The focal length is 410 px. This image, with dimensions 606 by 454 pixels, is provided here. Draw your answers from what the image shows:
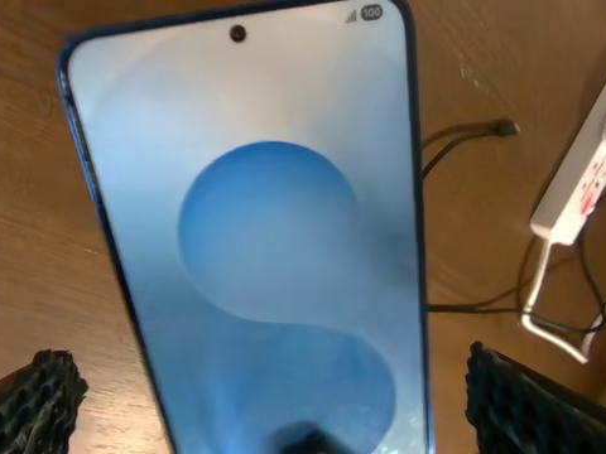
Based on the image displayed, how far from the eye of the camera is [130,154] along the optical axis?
0.09m

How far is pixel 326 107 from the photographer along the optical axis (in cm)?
9.1

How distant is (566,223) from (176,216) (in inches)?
17.96

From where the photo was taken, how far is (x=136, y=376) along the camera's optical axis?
258 mm

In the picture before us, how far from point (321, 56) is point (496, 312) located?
448 millimetres

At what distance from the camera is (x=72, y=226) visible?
0.21m

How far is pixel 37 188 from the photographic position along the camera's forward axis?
0.652 feet

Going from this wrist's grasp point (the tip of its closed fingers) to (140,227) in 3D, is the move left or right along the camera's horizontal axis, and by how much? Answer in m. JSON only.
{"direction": "left", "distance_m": 0.030}

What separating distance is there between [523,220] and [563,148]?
0.08m

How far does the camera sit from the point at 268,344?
0.353 feet

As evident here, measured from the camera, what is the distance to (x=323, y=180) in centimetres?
9.7

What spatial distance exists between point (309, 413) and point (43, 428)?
2.60 inches

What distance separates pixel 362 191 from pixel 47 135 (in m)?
0.17

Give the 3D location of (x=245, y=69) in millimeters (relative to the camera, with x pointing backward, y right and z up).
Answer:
(-86, -12, 33)

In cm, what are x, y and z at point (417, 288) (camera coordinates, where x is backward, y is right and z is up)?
(-11.2, 3.0, -1.6)

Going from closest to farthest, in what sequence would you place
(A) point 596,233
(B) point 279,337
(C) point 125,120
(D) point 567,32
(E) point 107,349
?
(C) point 125,120 → (B) point 279,337 → (E) point 107,349 → (D) point 567,32 → (A) point 596,233

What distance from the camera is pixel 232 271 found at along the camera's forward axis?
0.10 m

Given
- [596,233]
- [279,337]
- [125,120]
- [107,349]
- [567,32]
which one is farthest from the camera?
[596,233]

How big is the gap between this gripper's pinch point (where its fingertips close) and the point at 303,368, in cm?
1.8

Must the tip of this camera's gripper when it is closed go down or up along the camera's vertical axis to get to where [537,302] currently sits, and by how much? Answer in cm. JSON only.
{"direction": "down", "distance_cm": 5.6}

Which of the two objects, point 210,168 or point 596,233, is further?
point 596,233

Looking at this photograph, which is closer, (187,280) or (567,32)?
(187,280)

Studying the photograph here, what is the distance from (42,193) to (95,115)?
0.487ft

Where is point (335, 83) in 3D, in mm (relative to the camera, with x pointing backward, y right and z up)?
(-90, 7, 31)

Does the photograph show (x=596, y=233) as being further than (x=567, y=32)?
Yes

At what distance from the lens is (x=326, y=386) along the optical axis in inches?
4.48

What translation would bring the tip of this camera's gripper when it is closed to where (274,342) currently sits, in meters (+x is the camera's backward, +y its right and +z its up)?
(-0.013, -0.001, 0.004)
